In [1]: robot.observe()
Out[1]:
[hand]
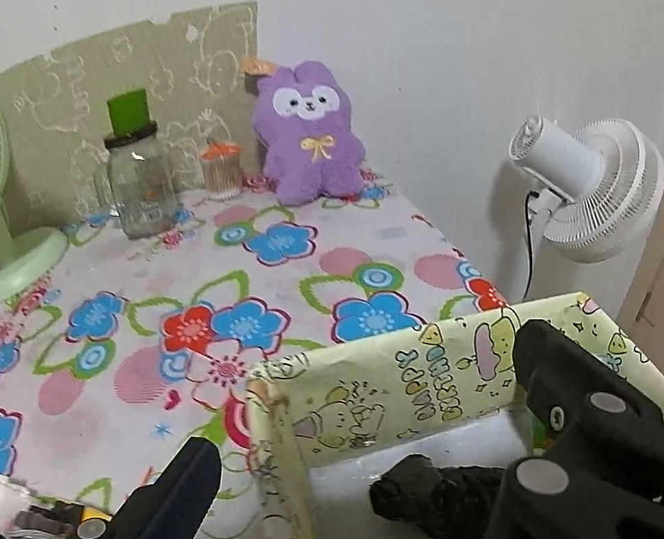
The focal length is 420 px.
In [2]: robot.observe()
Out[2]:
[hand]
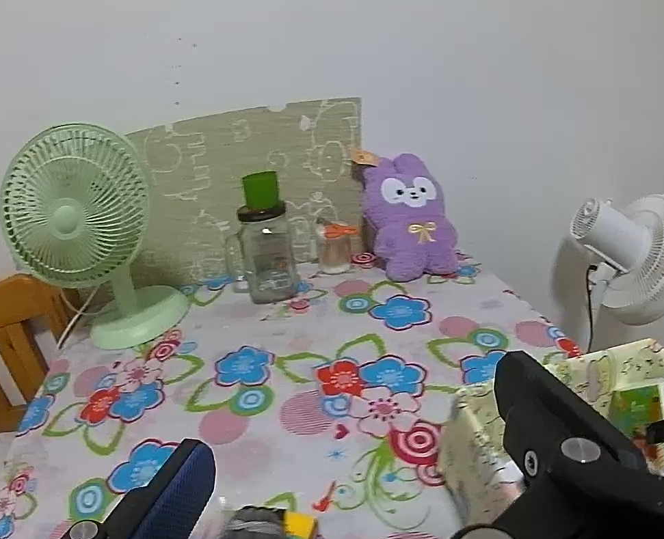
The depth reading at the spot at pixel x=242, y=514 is 23.2 centimetres.
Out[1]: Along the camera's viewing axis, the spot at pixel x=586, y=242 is 61.5 centimetres out.
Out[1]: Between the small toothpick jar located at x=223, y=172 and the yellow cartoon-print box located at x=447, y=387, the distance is 46.7 centimetres.
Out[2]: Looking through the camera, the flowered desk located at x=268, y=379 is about 46.1 centimetres away.
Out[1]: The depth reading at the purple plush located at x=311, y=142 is 53.9 centimetres.
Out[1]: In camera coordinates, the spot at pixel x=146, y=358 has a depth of 33.7 centimetres.
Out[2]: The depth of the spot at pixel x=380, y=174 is 69.3 centimetres.
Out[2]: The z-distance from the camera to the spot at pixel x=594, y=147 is 79.4 centimetres.
